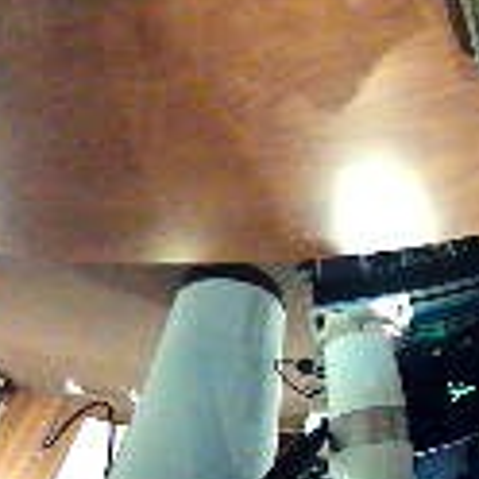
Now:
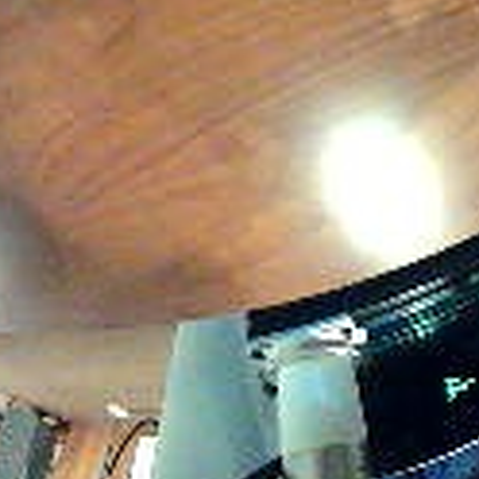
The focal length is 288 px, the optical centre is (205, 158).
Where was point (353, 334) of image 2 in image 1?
[403, 312]
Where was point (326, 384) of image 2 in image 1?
[378, 354]
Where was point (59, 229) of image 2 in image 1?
[264, 142]
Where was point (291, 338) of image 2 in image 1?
[354, 307]
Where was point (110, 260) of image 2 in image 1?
[292, 180]
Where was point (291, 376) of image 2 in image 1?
[345, 344]
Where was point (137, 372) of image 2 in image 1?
[106, 351]
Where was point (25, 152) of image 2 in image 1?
[277, 65]
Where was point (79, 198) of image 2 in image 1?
[304, 117]
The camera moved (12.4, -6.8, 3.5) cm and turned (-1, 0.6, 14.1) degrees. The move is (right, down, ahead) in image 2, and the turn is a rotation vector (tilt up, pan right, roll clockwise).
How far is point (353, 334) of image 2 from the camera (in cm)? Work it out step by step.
Match in image 1: (403, 312)
Lens distortion: too large to triangulate
Depth by eye: about 26.7 cm
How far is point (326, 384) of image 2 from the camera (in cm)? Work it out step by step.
Match in image 1: (378, 354)
Lens distortion: too large to triangulate
Depth by eye: about 24.3 cm
